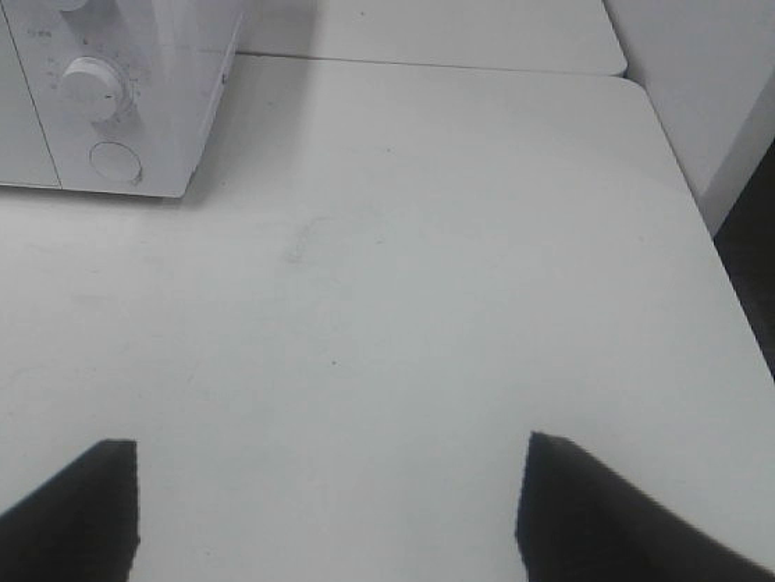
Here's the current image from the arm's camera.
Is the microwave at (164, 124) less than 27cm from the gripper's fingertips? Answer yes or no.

no

